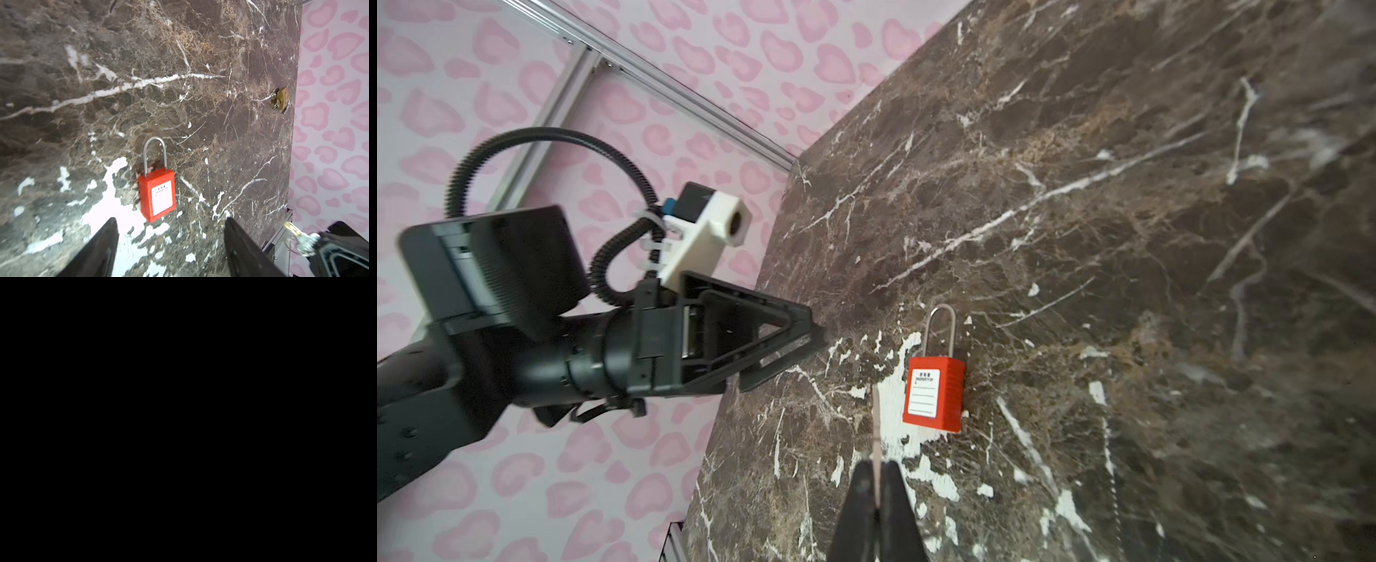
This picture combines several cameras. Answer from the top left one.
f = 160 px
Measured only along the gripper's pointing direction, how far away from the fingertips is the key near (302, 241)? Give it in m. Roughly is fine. around 0.03 m
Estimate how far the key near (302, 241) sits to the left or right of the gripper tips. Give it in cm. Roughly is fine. right by 13 cm
